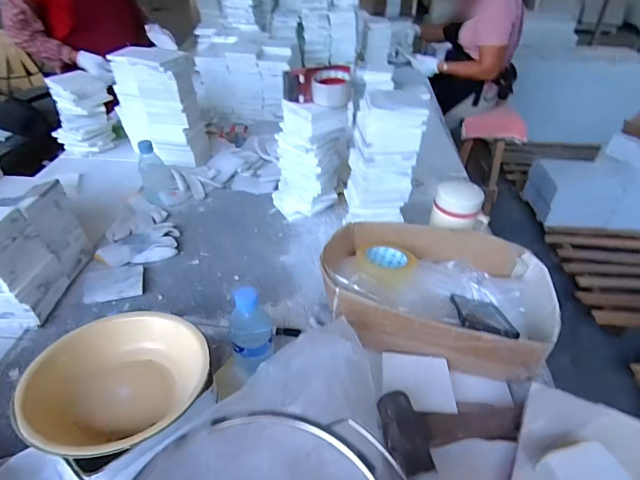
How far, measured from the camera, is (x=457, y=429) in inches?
20.05

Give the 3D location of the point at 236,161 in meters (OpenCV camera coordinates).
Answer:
(-0.227, -0.213, 1.086)

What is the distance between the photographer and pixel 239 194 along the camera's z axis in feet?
3.38

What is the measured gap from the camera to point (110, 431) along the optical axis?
0.43 meters

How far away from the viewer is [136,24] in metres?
1.40

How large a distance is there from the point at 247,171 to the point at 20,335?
62.8 cm

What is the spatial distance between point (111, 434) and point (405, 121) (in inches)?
24.40

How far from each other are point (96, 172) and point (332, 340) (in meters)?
0.88

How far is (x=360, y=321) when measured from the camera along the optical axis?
635mm

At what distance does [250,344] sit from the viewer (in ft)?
1.92

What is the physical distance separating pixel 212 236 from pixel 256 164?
29.9 cm

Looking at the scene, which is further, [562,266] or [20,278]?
[562,266]

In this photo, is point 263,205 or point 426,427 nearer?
point 426,427

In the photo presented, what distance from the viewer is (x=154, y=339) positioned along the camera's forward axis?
0.49 meters

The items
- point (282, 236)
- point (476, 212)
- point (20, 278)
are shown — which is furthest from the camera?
point (282, 236)

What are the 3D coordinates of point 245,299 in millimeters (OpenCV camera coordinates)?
(-105, 83, 566)

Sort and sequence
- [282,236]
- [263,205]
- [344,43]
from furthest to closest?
[344,43], [263,205], [282,236]

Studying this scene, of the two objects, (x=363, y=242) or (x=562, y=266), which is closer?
(x=363, y=242)

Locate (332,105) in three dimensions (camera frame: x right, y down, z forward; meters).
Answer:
(0.026, -0.274, 0.820)

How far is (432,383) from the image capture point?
23.27 inches

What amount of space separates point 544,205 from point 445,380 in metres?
1.78

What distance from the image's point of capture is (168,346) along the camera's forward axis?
493 millimetres

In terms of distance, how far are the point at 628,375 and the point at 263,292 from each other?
1.54 meters
